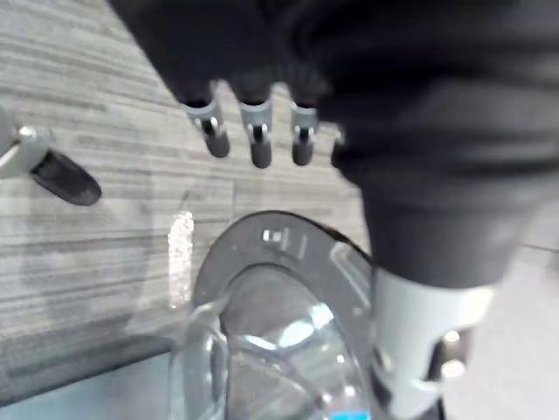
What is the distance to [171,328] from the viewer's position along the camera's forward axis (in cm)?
69.6

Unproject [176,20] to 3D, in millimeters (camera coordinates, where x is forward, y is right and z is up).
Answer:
(67, -28, 49)

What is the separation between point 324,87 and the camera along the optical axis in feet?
0.20

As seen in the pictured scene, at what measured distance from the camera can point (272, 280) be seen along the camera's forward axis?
32.3cm

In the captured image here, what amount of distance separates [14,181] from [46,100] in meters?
0.15

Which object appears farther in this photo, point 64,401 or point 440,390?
point 64,401

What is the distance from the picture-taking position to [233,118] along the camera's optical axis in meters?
0.69

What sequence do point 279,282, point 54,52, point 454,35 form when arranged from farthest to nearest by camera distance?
point 54,52 > point 279,282 > point 454,35

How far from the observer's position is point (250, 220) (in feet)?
1.25

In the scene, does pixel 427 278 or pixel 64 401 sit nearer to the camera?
pixel 427 278

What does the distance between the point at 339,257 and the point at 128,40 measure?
587mm

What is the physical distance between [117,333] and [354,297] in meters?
0.61

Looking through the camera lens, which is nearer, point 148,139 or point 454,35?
point 454,35

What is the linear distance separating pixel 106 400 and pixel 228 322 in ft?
1.36

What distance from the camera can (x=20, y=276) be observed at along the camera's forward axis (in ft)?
1.60

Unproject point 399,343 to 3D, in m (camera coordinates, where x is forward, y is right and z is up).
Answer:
(0.072, 0.031, -0.035)

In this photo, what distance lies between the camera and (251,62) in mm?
75

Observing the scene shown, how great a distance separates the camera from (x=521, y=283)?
1036mm

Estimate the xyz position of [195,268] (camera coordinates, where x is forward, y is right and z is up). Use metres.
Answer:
(0.704, -0.243, -0.140)

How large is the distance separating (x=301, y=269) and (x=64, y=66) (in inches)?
21.91

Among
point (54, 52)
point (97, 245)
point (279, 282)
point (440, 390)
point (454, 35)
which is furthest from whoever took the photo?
point (97, 245)

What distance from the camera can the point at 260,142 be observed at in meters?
0.17

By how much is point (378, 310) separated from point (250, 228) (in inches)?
12.12
